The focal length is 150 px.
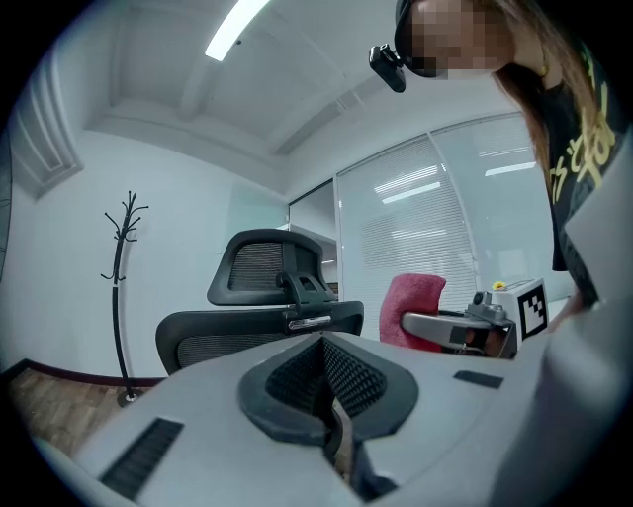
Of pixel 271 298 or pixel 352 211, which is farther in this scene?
pixel 352 211

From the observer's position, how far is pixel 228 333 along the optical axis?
203mm

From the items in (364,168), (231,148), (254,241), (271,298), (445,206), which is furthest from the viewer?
(231,148)

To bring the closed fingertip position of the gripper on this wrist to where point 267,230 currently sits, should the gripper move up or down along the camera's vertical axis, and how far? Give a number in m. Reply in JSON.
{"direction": "up", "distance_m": 0.113}

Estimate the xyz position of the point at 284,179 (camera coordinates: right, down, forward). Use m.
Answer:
(-0.602, -1.297, 2.385)

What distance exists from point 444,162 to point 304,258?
1.420 metres

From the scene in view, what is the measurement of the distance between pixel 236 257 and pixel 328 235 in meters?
1.429

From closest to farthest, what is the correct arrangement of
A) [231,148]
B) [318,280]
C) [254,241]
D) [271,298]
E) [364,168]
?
[271,298] < [254,241] < [318,280] < [364,168] < [231,148]

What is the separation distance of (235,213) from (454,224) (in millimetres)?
2173

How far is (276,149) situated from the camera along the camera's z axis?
2.246 metres

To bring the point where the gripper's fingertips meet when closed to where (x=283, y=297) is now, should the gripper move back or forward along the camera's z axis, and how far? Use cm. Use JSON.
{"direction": "forward", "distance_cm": 20.1}

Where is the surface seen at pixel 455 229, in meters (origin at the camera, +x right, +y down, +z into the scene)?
(0.991, -0.185, 0.854)

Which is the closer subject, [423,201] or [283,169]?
[423,201]

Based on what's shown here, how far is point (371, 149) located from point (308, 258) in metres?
1.617

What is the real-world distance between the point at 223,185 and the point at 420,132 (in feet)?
7.423

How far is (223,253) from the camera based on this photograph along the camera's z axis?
4.828 feet

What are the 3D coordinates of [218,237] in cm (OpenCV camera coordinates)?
(-111.5, -19.3, 145.8)

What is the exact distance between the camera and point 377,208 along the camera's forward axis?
129.5 cm

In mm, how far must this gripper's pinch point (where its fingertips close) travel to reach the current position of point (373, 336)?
1303

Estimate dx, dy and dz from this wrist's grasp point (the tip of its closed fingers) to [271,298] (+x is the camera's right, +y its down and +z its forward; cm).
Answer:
(-10.8, 3.9, 18.9)

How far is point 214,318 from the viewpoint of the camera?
0.193m

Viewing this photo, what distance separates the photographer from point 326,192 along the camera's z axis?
1787 millimetres

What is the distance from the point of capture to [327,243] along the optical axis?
1.692 metres

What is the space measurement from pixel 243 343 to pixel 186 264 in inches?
59.94

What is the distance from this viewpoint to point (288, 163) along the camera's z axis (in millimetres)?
2458

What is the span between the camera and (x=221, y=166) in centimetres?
159.4

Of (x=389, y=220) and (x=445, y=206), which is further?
(x=389, y=220)
